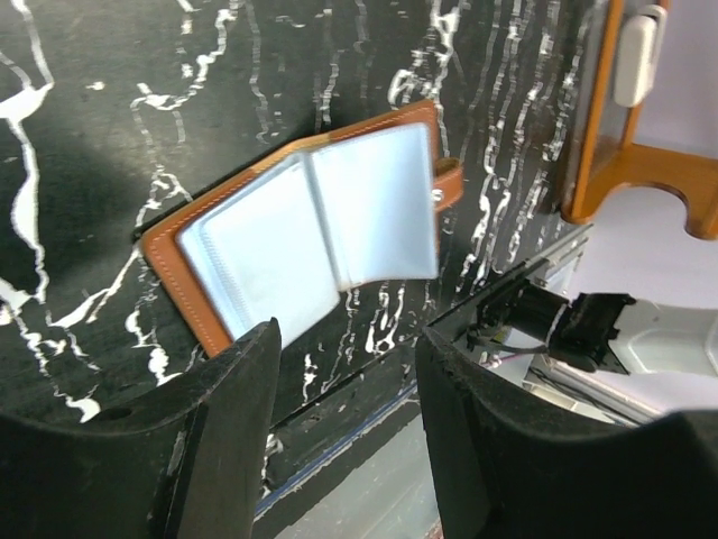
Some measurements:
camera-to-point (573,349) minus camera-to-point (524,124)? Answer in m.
0.092 m, approximately.

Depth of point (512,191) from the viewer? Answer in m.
About 0.440 m.

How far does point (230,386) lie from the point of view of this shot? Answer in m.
Roughly 0.091 m from the viewpoint.

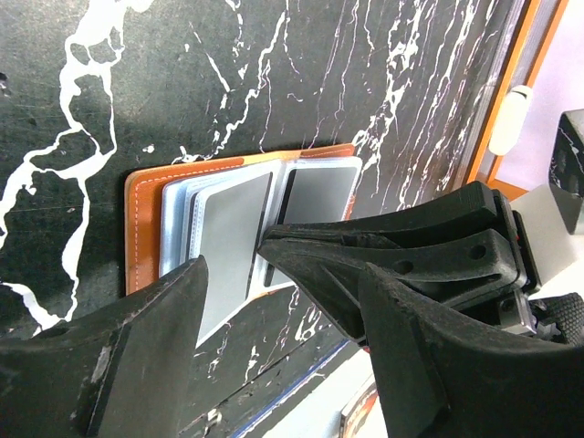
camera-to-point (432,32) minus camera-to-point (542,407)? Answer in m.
0.224 m, approximately.

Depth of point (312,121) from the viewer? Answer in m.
About 0.206 m.

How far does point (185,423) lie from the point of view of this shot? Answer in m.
Roughly 0.252 m from the viewpoint.

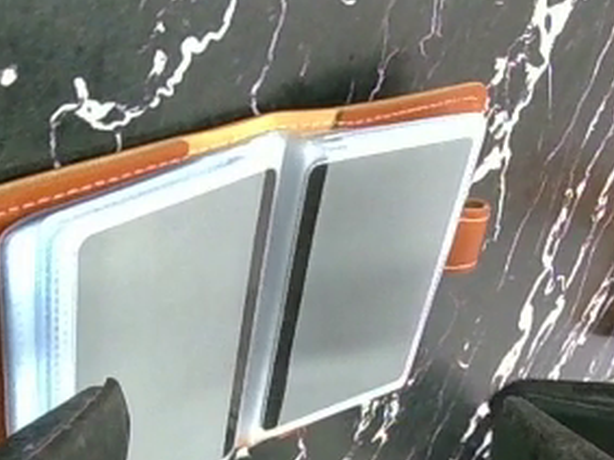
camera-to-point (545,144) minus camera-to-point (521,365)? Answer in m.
-0.118 m, approximately.

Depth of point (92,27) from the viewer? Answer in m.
About 0.147 m.

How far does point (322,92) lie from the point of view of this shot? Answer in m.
Roughly 0.206 m from the viewpoint.

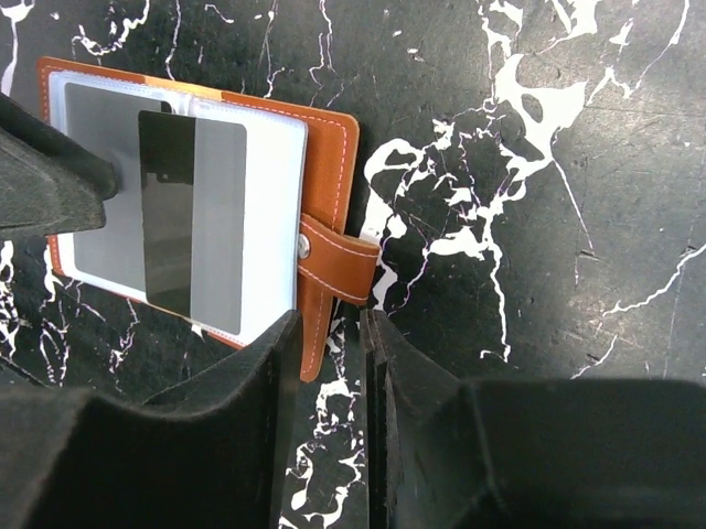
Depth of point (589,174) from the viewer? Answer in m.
About 0.135 m.

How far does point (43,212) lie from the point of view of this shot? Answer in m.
Roughly 0.127 m from the viewpoint.

